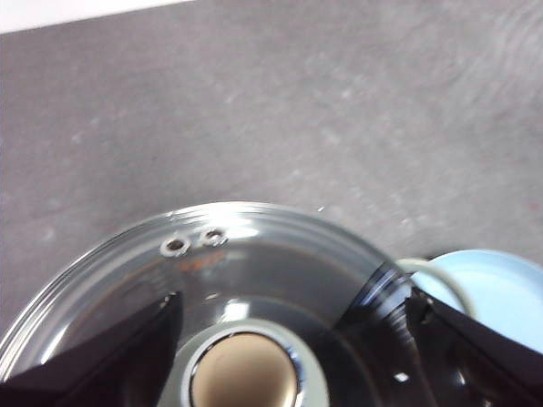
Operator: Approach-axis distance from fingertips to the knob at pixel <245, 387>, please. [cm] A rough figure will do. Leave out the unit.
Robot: 2
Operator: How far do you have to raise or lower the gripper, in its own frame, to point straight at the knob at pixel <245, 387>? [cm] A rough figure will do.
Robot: 4 down
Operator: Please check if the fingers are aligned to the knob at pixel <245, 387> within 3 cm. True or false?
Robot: False.
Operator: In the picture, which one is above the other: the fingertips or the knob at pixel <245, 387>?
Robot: The fingertips.
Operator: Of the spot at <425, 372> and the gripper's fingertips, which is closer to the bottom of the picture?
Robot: The spot at <425, 372>.
